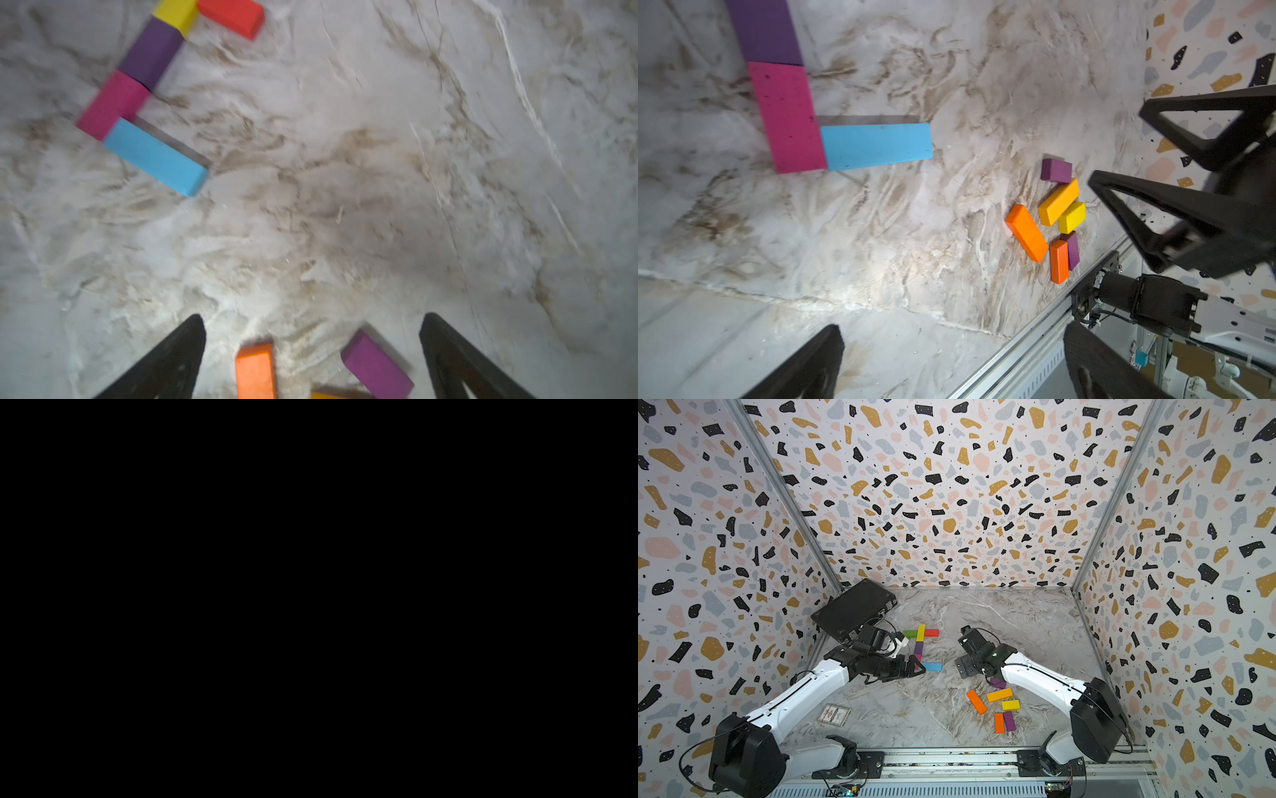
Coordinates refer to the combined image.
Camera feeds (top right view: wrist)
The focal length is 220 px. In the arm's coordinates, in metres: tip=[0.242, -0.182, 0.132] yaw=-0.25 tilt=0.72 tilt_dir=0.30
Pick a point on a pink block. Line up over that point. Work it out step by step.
Pink block: at (786, 116)
Where the gripper would land: (867, 256)
Offset right in the image: about -0.049 m
Offset up in the image: about 0.098 m
Image right, in the arm's axes = (cos(yaw), sin(yaw)) = (cos(-0.25), sin(-0.25)) = (0.969, -0.247)
Image up, in the arm's axes = (-sin(yaw), cos(yaw)) = (0.247, 0.969)
Move = offset right * image right + offset up * image up = -0.049 * (0.969, -0.247) + 0.098 * (0.247, 0.969) = (-0.023, 0.107) m
New position = tip + move = (0.242, -0.182) + (-0.023, 0.107) = (0.219, -0.075) m
Distance to move = sqrt((-0.023)^2 + 0.107^2) = 0.109 m
Lined up before the move (within 0.02 m)? 0.109 >= 0.02, so no
